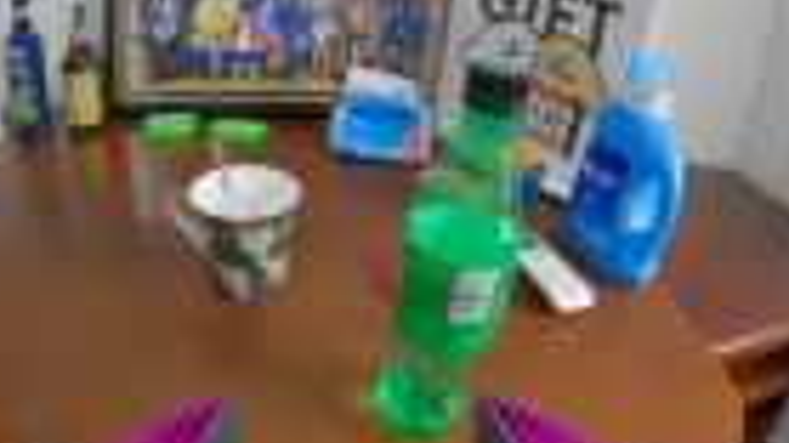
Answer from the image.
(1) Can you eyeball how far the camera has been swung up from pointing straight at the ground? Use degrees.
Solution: Roughly 59 deg.
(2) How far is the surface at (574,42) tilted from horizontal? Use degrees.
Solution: Roughly 89 deg.
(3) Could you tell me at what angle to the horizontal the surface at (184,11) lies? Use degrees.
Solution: Roughly 79 deg.
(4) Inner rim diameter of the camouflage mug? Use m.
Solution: Roughly 0.085 m.
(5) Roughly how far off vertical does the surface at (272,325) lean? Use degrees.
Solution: Roughly 90 deg.
